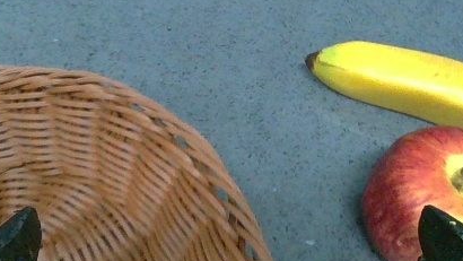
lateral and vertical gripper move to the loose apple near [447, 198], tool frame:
10.9 cm to the right and 6.0 cm down
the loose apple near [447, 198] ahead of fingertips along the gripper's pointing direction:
7.6 cm
